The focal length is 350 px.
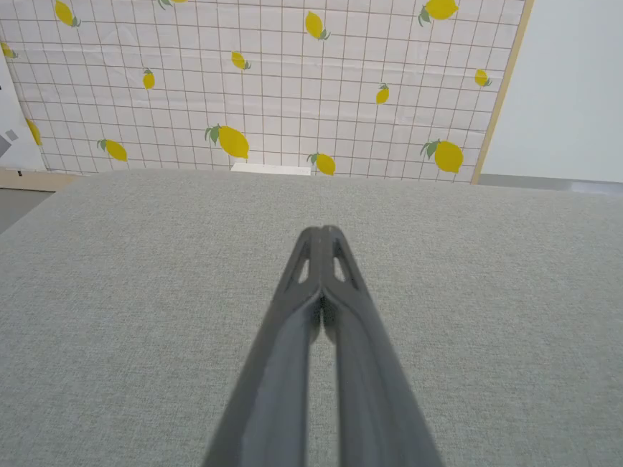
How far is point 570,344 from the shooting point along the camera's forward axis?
24.1 cm

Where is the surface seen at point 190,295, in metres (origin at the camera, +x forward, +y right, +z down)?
(0.266, -0.091, 0.047)

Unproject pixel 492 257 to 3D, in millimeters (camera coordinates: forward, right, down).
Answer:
(316, 163, 21)

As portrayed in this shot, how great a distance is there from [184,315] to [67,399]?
82 millimetres

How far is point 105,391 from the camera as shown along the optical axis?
20.7 cm

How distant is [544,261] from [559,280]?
0.081ft

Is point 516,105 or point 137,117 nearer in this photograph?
point 137,117

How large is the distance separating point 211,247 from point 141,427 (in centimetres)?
15.3

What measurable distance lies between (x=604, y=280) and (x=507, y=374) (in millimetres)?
157

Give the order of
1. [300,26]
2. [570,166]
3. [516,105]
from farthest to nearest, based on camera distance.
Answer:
[570,166] → [516,105] → [300,26]

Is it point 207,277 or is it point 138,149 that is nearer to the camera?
point 207,277

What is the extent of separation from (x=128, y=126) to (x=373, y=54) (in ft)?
2.190

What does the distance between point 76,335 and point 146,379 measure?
0.068 metres

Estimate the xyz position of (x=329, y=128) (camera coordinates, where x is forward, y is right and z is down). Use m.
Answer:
(0.910, 0.047, -0.278)

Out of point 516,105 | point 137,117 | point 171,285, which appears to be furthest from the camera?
point 516,105

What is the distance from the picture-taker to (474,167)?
96.5 cm

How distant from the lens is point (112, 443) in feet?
0.610

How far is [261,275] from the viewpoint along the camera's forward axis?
285 millimetres

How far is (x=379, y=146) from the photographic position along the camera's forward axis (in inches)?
36.85

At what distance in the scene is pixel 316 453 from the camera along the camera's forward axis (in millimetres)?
186

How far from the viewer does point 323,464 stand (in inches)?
7.19

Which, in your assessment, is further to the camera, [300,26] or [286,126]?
[286,126]

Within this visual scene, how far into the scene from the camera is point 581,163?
1.116 metres
